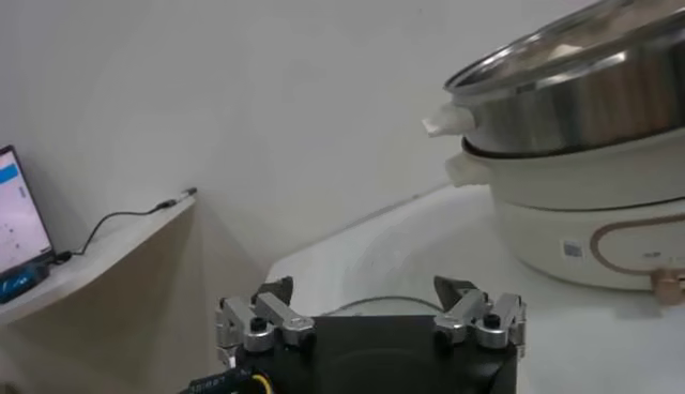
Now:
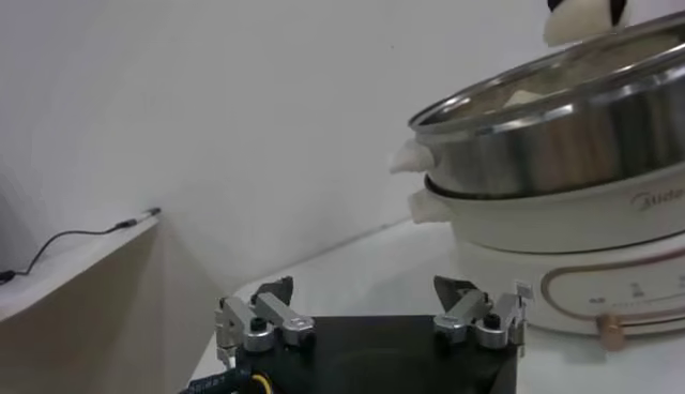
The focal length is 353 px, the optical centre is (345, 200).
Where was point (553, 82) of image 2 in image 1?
[599, 33]
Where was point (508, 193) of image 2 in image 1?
[554, 149]
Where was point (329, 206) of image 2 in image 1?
[359, 178]
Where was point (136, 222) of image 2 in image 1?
[175, 202]
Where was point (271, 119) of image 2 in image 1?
[298, 93]
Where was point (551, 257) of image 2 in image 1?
[600, 213]
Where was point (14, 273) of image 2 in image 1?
[71, 253]
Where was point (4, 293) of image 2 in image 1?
[64, 272]
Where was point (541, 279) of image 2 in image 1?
[590, 237]
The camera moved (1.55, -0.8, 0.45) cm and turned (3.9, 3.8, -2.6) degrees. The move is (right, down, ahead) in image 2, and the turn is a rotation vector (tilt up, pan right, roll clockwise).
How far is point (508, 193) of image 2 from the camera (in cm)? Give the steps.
Match in image 1: (554, 149)
Lens distortion: small
Without the rotation = (554, 149) rotated by (-3.9, -3.8, 2.6) degrees = (524, 183)
Shift in x = 524 − 508 = 16 px
Pixels from centre = 524 − 345 = 179 px
Depth = (focal length × move right − pixels from centre × move ahead) / shift = (353 × 1.55 − 179 × 0.45) / 16 = (547.15 − 80.55) / 16 = 466.6 / 16 = 29.2 cm
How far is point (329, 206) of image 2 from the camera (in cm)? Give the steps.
Match in image 1: (359, 178)
Lens distortion: small
Without the rotation = (359, 178) rotated by (-3.9, -3.8, 2.6) degrees = (336, 202)
Shift in x = 336 − 329 = 7 px, too small to triangulate
Depth by eye ≈ 72.4 cm
